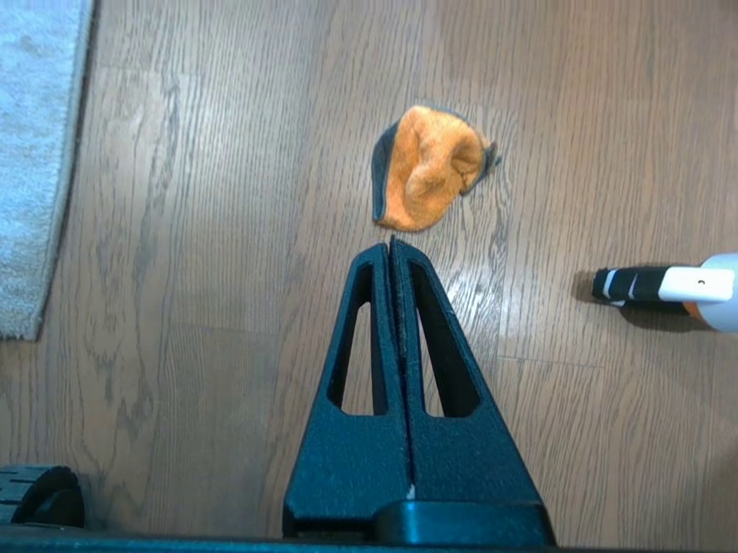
Identify the one closer to the camera: the cloth located at (x=428, y=168) or the surface at (x=631, y=114).
Answer: cloth located at (x=428, y=168)
What is the direct line distance between the cloth located at (x=428, y=168) and the surface at (x=631, y=114) (millimeters)? Leave out the unit.
Answer: 289
i need the depth for the surface at (x=318, y=273)
Use millimeters. Leave out the unit.
Answer: 579
